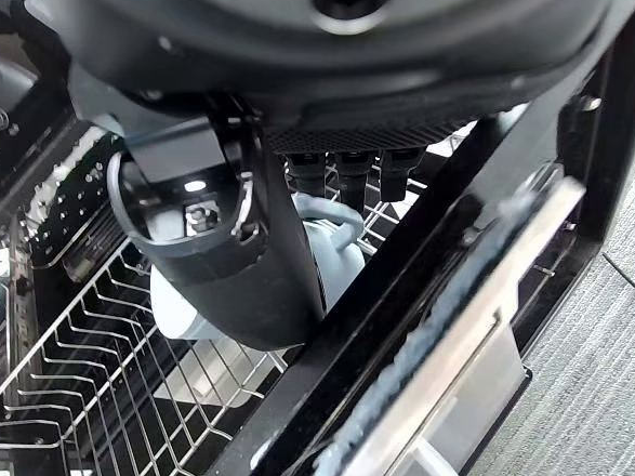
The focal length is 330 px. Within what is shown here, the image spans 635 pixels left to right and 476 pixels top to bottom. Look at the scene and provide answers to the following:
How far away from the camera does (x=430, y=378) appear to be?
0.07m

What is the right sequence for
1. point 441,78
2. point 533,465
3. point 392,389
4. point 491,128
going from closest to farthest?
1. point 441,78
2. point 392,389
3. point 491,128
4. point 533,465

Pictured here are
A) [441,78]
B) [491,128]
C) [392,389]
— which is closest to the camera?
[441,78]

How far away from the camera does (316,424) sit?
80 mm

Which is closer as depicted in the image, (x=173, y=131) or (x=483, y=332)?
(x=173, y=131)

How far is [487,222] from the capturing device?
0.340ft

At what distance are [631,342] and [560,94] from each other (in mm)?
594

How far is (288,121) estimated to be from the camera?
59 mm

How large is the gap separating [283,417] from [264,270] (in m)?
0.04

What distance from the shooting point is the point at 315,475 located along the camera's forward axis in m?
0.07

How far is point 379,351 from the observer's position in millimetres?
80

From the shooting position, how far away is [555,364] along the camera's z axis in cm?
51.9

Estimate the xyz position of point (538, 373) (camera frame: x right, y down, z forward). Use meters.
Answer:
(0.361, 0.222, 0.523)

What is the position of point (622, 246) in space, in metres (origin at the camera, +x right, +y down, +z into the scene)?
(0.532, 0.014, 0.559)

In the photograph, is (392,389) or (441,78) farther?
(392,389)

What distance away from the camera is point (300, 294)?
0.273 feet

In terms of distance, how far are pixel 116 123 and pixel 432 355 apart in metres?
0.08

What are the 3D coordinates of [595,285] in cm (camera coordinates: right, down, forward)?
(47.6, 8.1, 55.0)

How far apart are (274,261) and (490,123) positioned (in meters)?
0.09

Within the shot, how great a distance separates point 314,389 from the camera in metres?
0.08

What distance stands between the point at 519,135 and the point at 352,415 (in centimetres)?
9.9

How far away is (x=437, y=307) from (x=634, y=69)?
4.68 inches

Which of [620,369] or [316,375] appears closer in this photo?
[316,375]
